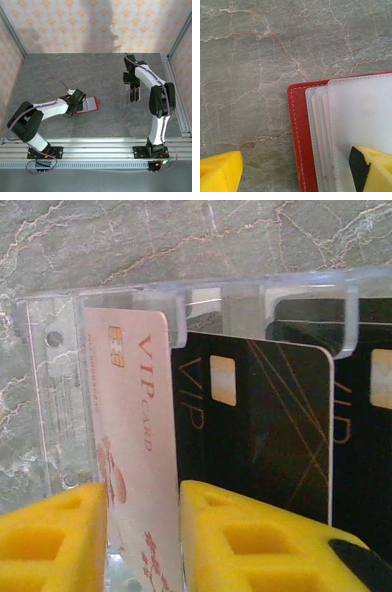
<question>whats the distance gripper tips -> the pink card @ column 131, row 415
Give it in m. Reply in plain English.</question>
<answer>The Euclidean distance from the gripper fingertips to the pink card @ column 131, row 415 is 0.020 m.</answer>
